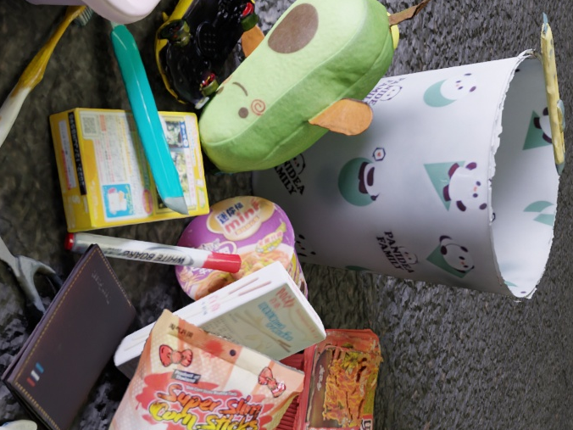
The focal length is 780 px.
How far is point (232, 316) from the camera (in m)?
0.626
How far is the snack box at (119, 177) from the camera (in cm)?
61.0
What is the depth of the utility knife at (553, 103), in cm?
72.6
